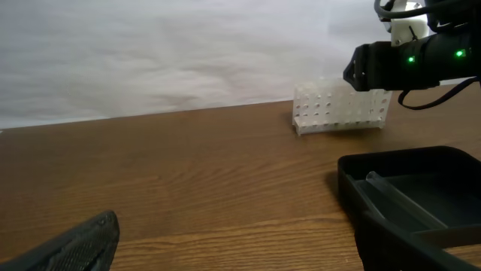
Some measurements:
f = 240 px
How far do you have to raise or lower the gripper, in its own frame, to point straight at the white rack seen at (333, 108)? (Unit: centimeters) 8.7 cm down
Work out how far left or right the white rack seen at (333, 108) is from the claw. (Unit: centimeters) 16.3 cm right
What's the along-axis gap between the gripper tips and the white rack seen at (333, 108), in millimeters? approximately 379 mm
